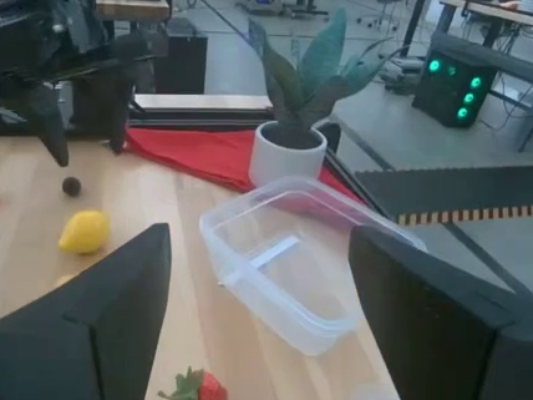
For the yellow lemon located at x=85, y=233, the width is 45 mm.
